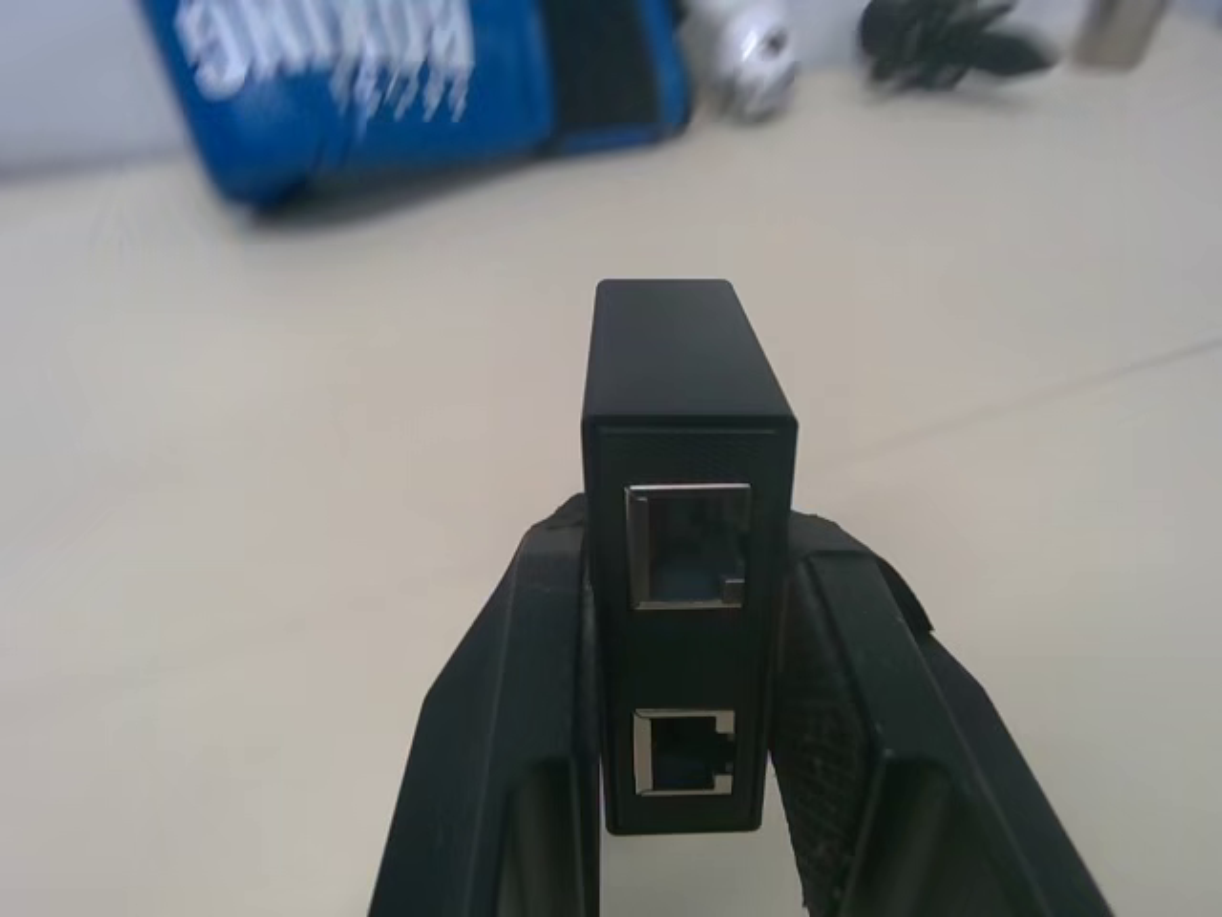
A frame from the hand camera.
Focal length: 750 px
please estimate depth for the small black box
2.7 inches
How long is the small black box from one end to the other?
2.8 inches
How wide must the gripper open to fit around the small black box?
0.7 inches
